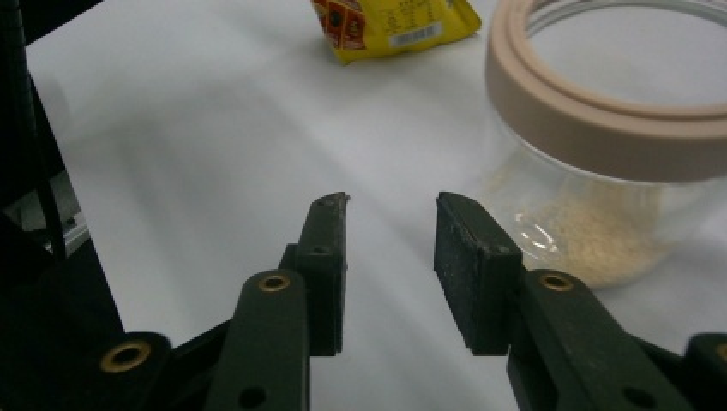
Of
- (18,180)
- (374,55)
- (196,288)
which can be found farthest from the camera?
(18,180)

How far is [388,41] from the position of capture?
241mm

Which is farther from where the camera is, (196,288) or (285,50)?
(285,50)

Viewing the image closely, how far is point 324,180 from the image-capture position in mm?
214

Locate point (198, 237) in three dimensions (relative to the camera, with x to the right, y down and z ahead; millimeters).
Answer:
(-95, 19, 215)

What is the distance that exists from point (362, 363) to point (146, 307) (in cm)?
12.2

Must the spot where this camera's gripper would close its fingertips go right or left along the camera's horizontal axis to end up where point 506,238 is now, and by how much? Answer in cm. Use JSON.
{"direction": "right", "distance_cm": 2.1}

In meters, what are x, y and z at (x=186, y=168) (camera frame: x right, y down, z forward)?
(-0.118, -0.024, 0.248)

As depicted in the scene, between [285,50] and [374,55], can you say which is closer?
[374,55]

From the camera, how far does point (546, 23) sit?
241 mm

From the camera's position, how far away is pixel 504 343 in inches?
3.01

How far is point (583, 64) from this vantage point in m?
0.22

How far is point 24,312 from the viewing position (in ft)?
0.85

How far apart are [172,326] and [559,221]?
194 millimetres

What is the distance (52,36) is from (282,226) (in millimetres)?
402

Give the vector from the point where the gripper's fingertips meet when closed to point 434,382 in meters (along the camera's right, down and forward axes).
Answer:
(0.020, 0.064, 0.034)

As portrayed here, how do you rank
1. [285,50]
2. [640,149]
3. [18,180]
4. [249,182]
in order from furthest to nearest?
[18,180] → [285,50] → [249,182] → [640,149]

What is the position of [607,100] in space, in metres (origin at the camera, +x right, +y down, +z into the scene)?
(0.056, -0.024, 0.084)

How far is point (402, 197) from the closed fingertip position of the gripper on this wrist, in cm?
8.5

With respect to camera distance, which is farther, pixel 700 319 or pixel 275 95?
pixel 275 95

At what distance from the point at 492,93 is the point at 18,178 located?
1.49 m

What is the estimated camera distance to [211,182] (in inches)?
9.26

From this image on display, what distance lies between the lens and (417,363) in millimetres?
152

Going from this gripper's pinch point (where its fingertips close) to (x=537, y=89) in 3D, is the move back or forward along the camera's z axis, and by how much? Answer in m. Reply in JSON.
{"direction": "back", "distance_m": 0.021}

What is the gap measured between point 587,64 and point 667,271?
128mm

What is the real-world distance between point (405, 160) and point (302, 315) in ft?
0.52

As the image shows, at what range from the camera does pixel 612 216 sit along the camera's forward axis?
162 millimetres
